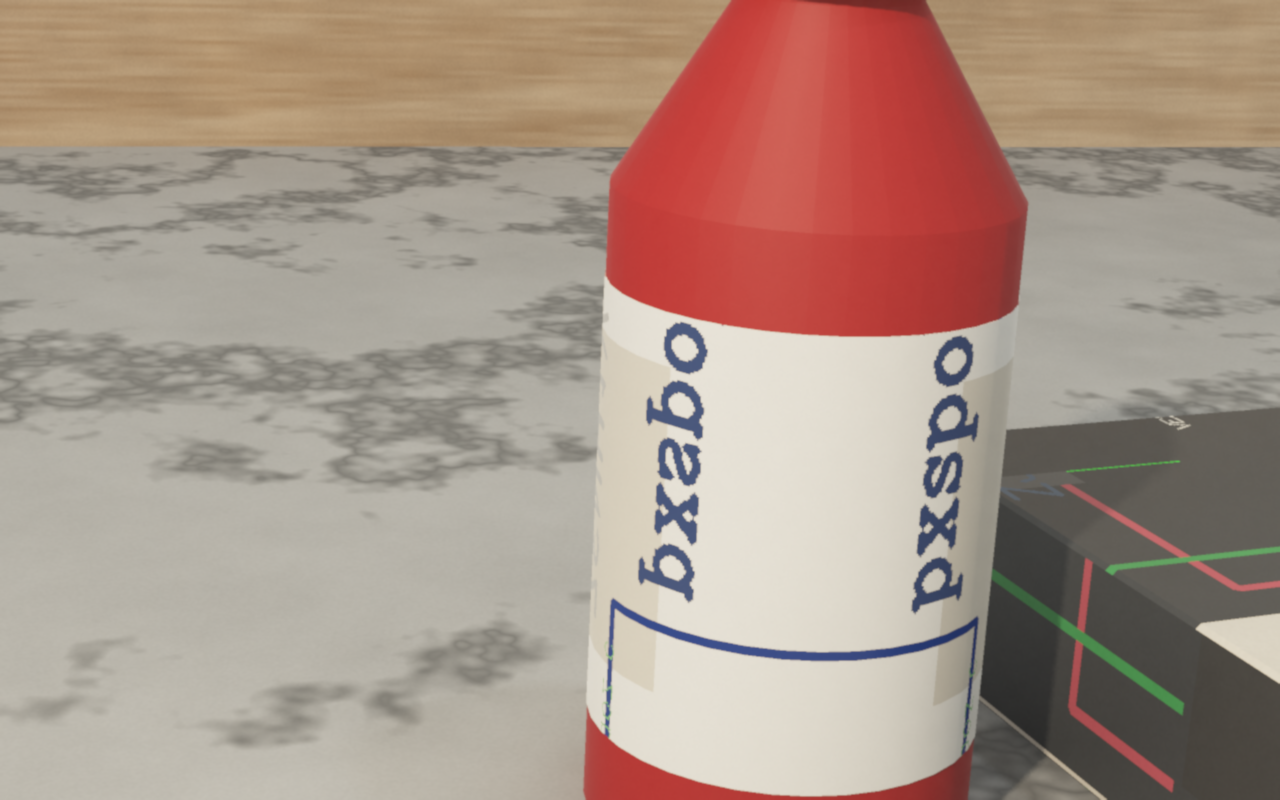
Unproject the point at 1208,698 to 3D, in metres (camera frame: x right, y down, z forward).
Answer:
(0.081, 0.043, 0.307)

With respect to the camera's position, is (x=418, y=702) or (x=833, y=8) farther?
(x=418, y=702)

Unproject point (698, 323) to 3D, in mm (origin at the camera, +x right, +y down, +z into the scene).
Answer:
(8, -10, 286)

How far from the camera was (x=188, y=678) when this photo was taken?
36.3cm

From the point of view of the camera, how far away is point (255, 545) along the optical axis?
0.423 m

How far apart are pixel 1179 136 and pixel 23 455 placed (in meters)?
0.589

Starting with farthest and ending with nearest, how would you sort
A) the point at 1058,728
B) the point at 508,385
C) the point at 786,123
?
the point at 508,385 → the point at 1058,728 → the point at 786,123

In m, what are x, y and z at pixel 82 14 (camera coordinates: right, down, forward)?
(-0.205, -0.142, 0.789)

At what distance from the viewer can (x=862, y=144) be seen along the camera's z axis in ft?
0.919

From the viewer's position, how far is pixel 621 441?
302 millimetres

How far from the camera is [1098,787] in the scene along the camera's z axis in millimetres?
335

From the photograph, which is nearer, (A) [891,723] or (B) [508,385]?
(A) [891,723]

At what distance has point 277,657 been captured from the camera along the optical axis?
0.373m

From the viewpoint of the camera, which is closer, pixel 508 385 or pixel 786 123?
pixel 786 123

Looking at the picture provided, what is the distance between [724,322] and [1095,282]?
1.341 ft

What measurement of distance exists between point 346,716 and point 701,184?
119 mm

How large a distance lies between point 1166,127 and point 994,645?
1.951ft

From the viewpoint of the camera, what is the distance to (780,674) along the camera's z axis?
11.61 inches

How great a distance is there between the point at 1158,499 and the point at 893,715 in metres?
0.083

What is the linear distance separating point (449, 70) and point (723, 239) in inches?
22.23

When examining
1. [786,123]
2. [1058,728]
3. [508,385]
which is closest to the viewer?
[786,123]

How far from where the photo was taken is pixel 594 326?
592 millimetres

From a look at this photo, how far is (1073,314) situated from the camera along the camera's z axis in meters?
0.630
